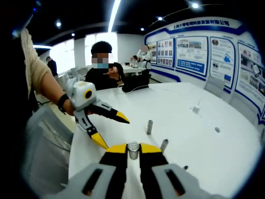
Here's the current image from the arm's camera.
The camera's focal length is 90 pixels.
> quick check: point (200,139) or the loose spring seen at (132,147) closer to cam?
the loose spring seen at (132,147)
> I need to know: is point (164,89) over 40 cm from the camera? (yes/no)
yes
